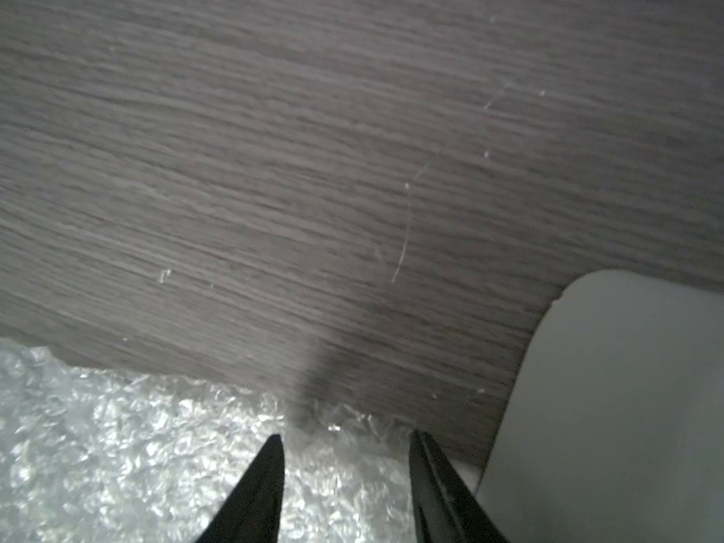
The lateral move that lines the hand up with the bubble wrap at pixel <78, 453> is 11.0 cm left.
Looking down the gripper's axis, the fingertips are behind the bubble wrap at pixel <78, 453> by 1.4 cm.
